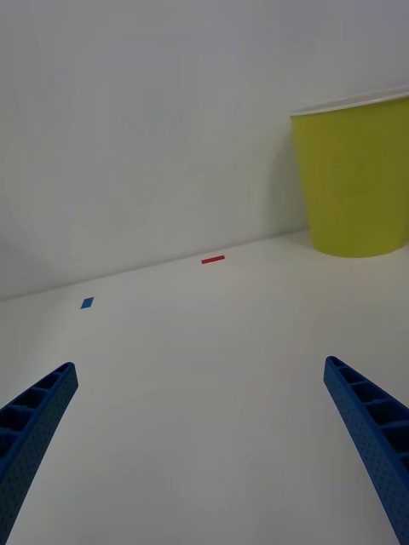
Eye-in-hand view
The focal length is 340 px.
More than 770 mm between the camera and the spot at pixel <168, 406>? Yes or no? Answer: No
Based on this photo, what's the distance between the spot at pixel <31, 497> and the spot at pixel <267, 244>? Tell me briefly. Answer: Best guess: 519 mm.
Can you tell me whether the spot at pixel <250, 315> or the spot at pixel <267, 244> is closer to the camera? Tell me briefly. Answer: The spot at pixel <250, 315> is nearer the lens.
